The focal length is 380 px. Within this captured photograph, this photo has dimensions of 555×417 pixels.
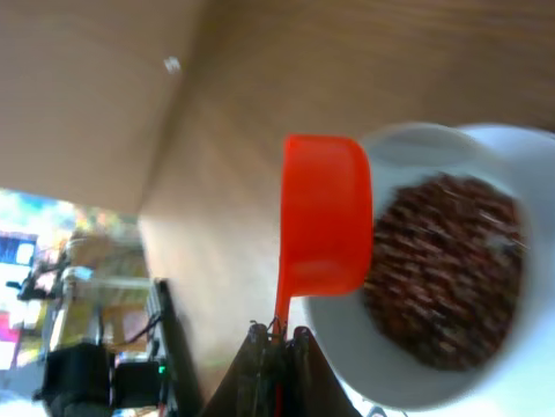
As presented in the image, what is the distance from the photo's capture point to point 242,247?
1.514 ft

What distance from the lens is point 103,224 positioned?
8.578ft

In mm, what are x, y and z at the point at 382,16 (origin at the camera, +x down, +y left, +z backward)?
(-165, -90, -320)

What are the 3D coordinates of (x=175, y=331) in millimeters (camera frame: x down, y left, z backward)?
(192, 159, -587)

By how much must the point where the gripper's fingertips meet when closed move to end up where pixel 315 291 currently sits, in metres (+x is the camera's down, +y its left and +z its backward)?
(-0.010, -0.009, -0.018)

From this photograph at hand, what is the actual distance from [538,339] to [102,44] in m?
0.893

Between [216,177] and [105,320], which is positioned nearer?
[216,177]

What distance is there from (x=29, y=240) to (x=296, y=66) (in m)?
2.473

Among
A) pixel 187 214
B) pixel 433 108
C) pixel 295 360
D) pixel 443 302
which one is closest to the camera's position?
pixel 295 360

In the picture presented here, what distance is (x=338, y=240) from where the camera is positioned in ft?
0.358

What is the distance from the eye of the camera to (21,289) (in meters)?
2.010

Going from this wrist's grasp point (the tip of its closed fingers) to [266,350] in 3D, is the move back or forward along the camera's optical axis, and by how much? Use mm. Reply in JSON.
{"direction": "back", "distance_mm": 18}

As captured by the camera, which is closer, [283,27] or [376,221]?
[376,221]

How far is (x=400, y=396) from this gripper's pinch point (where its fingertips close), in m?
0.084

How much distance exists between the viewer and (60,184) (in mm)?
905

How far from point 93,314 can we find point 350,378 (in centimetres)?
237.2

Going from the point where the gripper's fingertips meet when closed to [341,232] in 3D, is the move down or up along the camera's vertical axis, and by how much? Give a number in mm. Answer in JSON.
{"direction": "up", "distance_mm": 28}

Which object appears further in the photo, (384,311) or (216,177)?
(216,177)

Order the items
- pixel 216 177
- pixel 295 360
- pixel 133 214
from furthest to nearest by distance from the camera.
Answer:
pixel 133 214
pixel 216 177
pixel 295 360

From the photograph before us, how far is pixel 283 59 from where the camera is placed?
0.457 meters

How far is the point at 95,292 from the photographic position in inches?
89.68

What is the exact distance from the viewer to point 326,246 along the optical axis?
4.28 inches

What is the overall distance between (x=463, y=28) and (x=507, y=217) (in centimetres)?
15.6

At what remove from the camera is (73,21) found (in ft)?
2.476

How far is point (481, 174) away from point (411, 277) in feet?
0.201

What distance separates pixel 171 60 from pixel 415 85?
713mm

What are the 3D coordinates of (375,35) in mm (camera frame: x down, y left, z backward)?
(-150, -85, -323)
